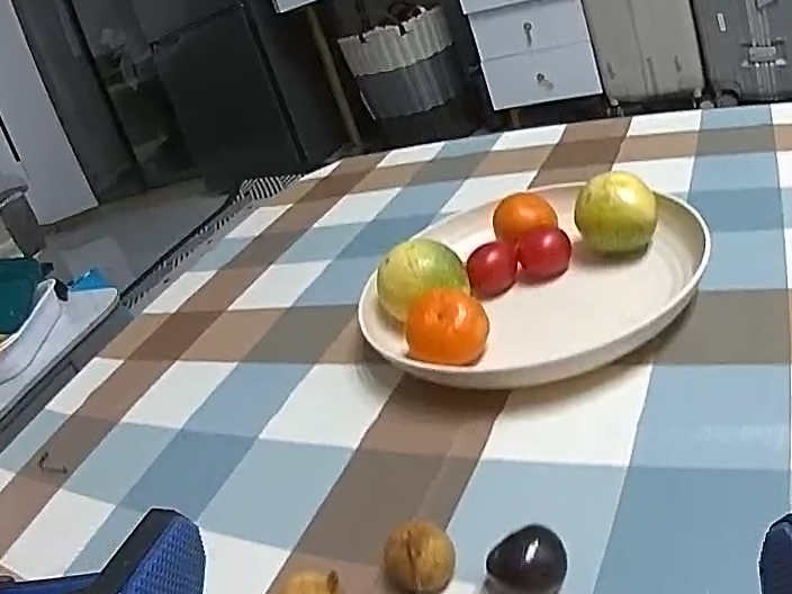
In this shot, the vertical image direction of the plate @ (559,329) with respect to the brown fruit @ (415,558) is up.
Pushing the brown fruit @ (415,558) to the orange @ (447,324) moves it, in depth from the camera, farther
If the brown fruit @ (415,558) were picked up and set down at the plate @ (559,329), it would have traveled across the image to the right.
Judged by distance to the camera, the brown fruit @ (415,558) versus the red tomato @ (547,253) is closer.
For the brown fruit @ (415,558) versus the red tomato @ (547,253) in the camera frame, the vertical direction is down.
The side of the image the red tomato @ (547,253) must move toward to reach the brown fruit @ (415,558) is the left.
